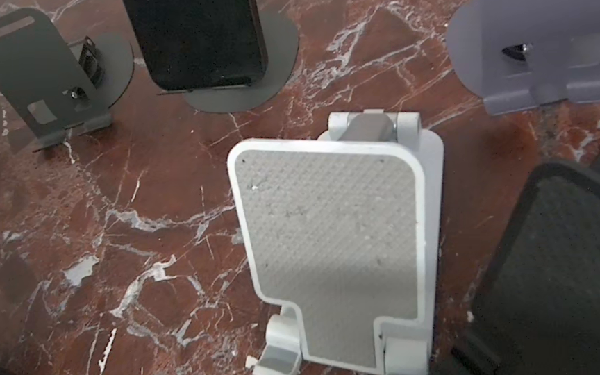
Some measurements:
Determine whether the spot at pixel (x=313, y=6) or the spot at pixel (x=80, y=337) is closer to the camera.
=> spot at pixel (x=80, y=337)
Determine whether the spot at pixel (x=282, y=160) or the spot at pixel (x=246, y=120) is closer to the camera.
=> spot at pixel (x=282, y=160)
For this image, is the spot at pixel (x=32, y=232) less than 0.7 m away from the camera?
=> yes
